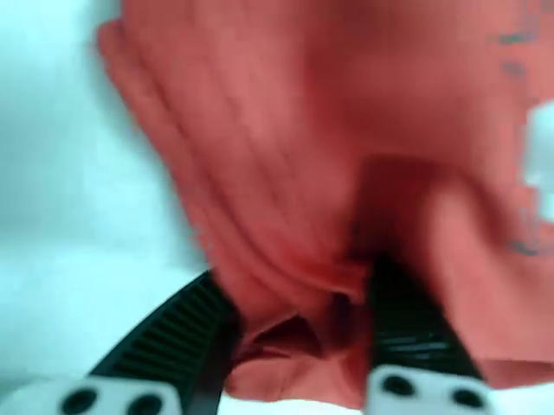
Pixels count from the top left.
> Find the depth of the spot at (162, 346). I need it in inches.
3.5
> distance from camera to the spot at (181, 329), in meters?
0.093
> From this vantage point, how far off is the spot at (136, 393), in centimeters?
7.3
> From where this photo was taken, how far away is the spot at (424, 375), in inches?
3.0
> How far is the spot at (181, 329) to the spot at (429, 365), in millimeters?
54
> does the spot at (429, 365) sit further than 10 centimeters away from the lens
nope
